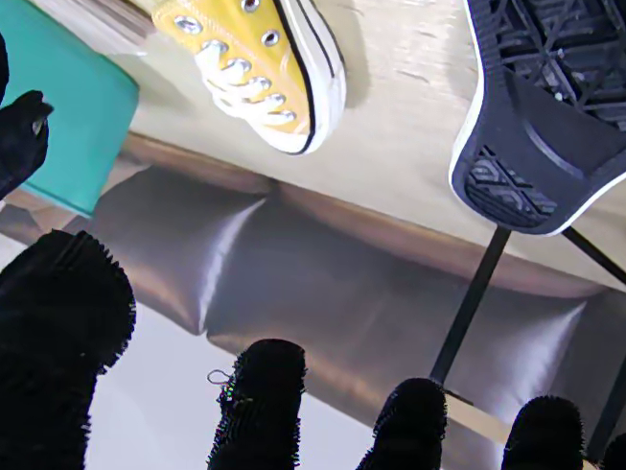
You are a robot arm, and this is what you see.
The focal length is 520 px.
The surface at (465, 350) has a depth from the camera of 51.0 cm.
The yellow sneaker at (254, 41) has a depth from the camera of 24.7 cm.
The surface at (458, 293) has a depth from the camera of 53.1 cm.
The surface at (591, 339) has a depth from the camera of 46.1 cm.
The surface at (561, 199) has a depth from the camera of 20.4 cm.
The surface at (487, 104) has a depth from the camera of 18.6 cm.
